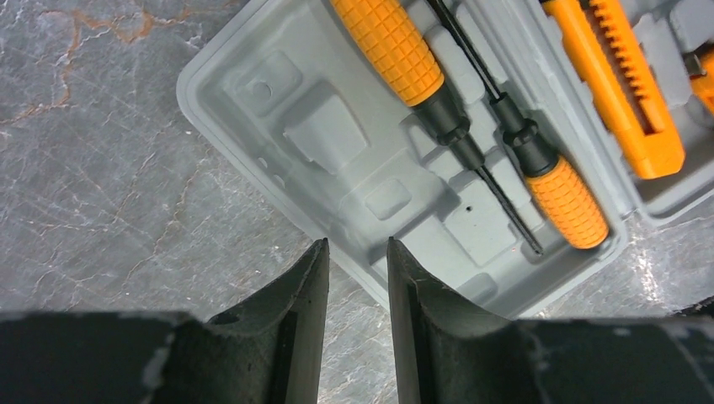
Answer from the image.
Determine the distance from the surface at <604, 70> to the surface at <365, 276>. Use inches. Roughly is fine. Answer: About 6 in
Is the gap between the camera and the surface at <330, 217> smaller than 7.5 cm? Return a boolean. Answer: False
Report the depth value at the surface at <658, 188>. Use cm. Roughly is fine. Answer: About 18 cm
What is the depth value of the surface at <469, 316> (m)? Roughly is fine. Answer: About 0.07 m
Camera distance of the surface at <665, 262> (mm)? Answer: About 225 mm
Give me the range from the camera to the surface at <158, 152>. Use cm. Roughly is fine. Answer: About 17 cm
